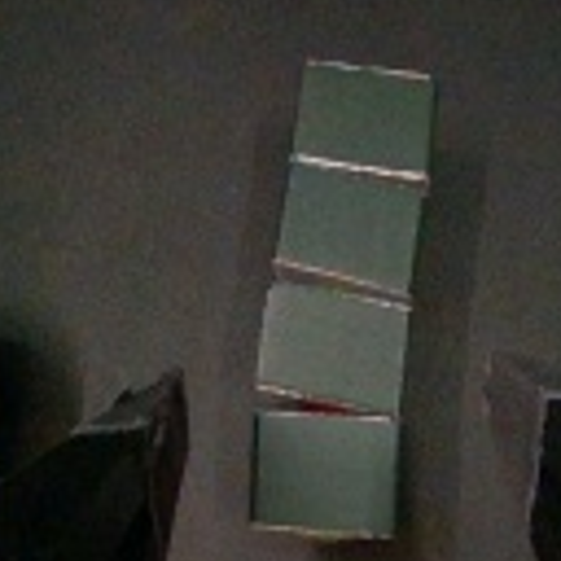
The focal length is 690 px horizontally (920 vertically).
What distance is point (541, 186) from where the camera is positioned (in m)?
0.20

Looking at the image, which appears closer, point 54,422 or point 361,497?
point 361,497

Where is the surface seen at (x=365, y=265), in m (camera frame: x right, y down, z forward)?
(0.021, -0.003, 0.168)

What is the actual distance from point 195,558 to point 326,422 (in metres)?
0.06

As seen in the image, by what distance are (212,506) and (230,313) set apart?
43mm

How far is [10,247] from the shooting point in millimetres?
219

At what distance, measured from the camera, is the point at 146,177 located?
0.715 ft

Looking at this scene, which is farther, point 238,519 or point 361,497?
point 238,519

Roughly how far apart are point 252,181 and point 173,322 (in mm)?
40

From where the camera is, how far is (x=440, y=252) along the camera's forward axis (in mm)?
204

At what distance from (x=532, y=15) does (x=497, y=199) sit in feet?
0.15

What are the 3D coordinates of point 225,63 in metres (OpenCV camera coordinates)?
(-0.017, -0.051, 0.221)

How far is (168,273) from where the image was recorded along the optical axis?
0.697 ft

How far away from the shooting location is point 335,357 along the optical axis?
0.17 meters

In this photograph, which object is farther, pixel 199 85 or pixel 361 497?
pixel 199 85

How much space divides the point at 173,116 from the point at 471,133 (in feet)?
0.30

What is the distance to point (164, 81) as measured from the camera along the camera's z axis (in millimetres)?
222

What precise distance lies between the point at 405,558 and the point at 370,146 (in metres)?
0.09

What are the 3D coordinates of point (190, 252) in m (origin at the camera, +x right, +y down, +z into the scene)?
(-0.027, -0.006, 0.213)

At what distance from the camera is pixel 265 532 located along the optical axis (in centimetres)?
19.7

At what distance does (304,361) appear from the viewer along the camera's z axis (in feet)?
0.55
